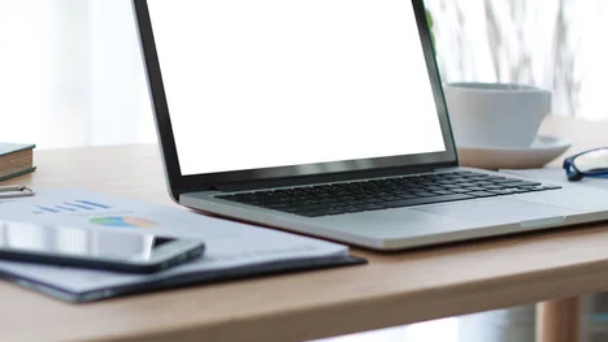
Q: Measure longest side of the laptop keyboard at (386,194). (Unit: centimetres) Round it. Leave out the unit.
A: 27
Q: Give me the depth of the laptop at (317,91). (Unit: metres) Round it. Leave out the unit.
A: 1.42
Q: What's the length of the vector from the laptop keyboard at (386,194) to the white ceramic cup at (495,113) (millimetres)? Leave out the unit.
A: 280
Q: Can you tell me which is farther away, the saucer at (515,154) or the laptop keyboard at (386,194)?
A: saucer
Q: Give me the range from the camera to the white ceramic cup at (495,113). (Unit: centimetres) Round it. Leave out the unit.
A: 156
